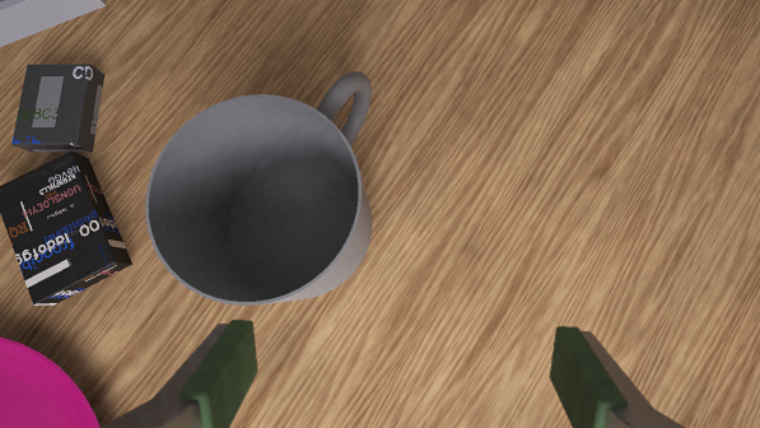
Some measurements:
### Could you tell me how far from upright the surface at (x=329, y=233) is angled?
Roughly 90 degrees.

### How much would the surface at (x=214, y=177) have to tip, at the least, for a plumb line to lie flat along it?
Roughly 2 degrees.

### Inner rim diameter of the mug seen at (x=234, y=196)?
Roughly 93 millimetres.

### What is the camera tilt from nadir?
Roughly 12 degrees.

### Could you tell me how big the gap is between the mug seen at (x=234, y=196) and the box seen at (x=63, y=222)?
Roughly 59 millimetres.

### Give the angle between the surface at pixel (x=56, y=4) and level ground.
Roughly 90 degrees.

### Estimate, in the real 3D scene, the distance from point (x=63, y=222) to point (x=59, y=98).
Roughly 81 millimetres.

